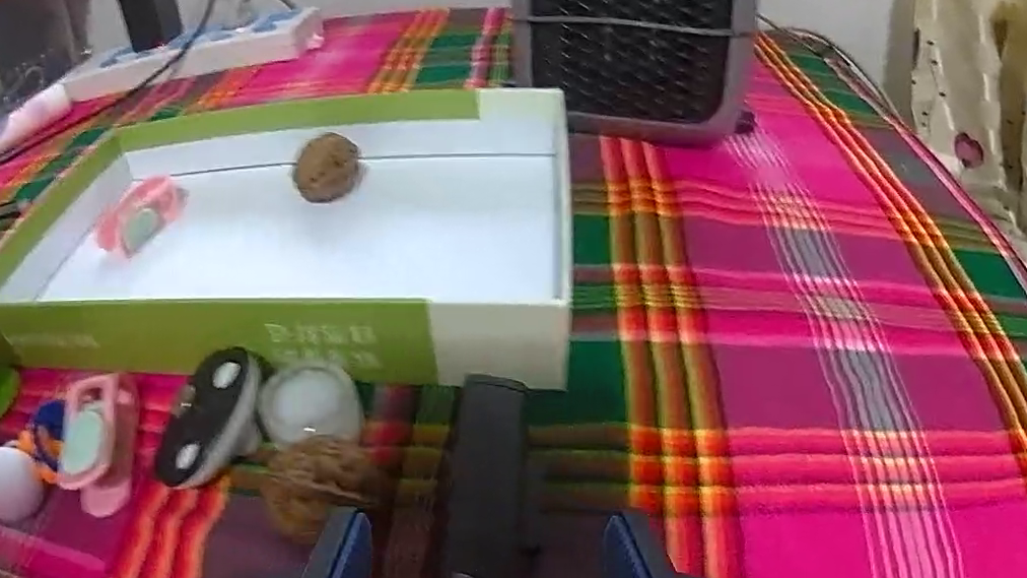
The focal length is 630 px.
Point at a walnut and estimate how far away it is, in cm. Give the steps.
Location: (326, 169)
Opposite edges: (293, 178), (360, 156)
Size in the image = √((360 − 293)² + (178 − 156)²) = 71 px
Actual size ≈ 3.0 cm
Depth = focal length × actual size ÷ size in the image = 630 × 3.0 ÷ 71 = 26.6 cm
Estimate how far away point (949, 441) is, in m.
0.16
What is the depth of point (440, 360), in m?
0.18
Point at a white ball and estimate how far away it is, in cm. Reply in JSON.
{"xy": [5, 480], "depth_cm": 14.9}
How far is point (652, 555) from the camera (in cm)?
9.6
